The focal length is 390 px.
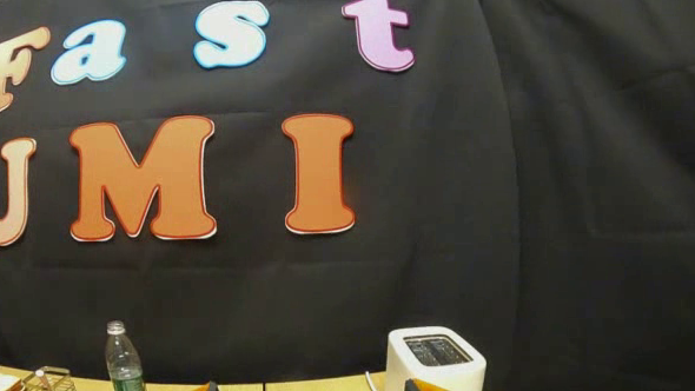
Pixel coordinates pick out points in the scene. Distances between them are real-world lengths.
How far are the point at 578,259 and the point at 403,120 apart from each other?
22.38 inches

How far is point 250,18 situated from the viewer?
0.842 meters

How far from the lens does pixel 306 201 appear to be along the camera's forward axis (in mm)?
825

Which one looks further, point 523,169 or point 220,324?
point 523,169

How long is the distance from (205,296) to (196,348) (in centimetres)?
14.3

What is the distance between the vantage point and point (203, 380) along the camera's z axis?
723mm

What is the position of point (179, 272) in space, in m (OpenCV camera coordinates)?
(-0.363, 0.188, 0.746)

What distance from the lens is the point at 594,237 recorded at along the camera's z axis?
0.729 m

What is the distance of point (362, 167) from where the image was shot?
2.827ft

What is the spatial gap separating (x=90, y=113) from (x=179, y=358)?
694 millimetres

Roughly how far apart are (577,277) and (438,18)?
0.864m

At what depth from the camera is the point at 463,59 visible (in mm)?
966

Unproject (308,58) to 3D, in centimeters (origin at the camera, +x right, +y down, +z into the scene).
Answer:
(-8.8, -38.1, 86.2)

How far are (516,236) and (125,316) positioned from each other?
3.276 ft

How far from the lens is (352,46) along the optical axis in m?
0.894

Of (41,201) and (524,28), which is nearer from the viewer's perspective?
(41,201)

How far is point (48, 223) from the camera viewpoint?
682 mm

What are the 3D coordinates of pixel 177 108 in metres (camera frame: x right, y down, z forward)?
(-0.382, -0.232, 0.780)

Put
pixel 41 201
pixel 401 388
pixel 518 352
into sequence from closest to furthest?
pixel 401 388
pixel 41 201
pixel 518 352

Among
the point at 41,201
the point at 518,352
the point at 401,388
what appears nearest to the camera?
the point at 401,388

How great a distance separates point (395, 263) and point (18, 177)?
3.173 feet

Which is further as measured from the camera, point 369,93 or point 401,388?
point 369,93

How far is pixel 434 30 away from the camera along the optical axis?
957mm
